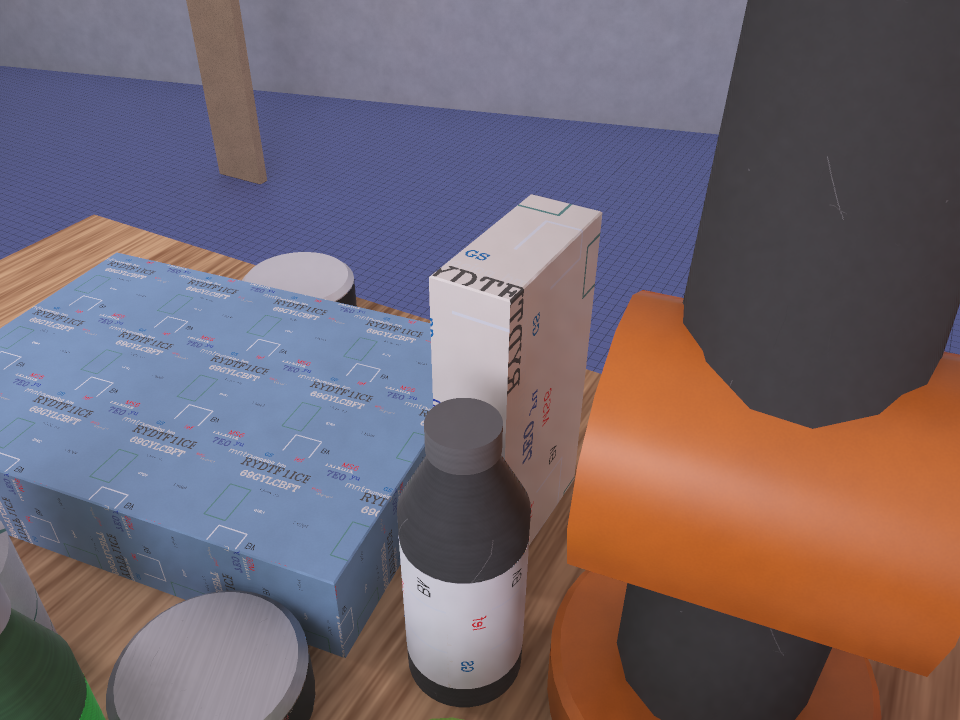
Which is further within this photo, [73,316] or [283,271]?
[283,271]

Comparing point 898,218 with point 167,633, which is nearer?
point 898,218

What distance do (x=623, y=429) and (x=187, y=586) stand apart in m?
0.265

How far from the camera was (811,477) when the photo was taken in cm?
23.9

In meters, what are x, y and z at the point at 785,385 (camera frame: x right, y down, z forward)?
(0.091, 0.008, 0.242)

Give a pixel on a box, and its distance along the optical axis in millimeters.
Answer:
(522, 336), 346 millimeters

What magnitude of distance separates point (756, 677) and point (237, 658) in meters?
0.215

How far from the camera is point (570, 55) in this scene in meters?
3.256

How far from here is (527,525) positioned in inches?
12.96

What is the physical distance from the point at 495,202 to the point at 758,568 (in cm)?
259.3

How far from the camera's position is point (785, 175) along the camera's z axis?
0.230m

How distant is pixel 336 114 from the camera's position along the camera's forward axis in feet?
11.293

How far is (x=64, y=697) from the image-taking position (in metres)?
0.264

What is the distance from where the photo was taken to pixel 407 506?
1.067ft

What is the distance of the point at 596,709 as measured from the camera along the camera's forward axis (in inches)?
13.31

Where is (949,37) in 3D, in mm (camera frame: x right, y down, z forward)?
(119, -81, 206)

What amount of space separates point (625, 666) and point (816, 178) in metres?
0.222

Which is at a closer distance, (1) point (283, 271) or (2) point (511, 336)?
(2) point (511, 336)
